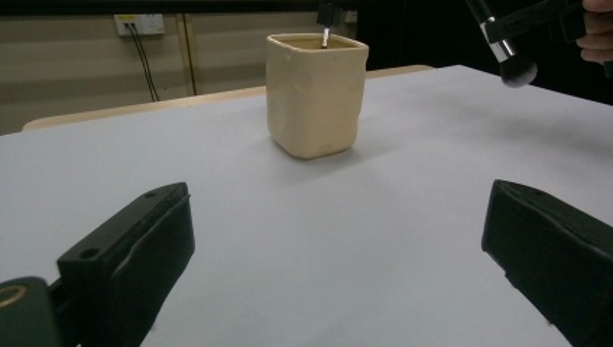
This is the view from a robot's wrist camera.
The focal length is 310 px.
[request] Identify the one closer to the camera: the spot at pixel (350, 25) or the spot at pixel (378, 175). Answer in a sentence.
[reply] It looks like the spot at pixel (378, 175) is nearer.
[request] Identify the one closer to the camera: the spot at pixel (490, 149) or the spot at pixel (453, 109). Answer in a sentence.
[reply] It looks like the spot at pixel (490, 149) is nearer.
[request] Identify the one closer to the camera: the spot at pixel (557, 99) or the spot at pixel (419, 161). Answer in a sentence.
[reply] It looks like the spot at pixel (419, 161) is nearer.
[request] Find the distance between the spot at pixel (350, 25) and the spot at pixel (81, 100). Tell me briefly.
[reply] roughly 138.5 cm
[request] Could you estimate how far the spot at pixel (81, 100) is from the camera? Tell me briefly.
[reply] Around 124.0 cm.
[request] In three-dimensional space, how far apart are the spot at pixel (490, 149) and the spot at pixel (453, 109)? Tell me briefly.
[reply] Approximately 12.6 cm.
